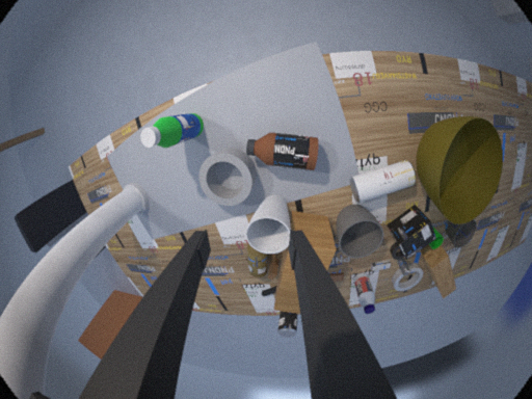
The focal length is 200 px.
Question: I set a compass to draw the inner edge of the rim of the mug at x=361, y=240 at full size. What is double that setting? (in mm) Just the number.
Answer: 89

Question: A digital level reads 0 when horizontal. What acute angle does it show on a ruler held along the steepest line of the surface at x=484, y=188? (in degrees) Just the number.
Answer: 84

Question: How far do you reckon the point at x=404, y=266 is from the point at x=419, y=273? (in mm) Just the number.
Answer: 107

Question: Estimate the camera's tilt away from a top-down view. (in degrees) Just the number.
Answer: 27

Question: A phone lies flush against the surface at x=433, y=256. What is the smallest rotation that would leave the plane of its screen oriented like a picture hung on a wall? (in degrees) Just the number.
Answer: 0

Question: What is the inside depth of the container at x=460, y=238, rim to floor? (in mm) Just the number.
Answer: 53

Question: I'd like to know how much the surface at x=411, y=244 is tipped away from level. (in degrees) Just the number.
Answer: 0

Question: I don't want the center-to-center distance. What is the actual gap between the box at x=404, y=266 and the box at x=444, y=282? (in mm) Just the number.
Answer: 52

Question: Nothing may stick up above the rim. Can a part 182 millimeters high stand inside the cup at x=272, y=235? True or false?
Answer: false

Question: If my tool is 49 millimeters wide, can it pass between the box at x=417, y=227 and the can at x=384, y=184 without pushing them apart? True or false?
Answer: true

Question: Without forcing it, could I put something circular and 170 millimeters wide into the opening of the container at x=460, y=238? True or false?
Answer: false

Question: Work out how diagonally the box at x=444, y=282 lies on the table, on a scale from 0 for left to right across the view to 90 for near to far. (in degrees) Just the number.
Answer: 44

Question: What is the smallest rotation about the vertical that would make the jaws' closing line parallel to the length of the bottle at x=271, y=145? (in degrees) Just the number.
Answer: 4

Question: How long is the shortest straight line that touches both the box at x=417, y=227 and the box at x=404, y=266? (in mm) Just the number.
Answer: 74

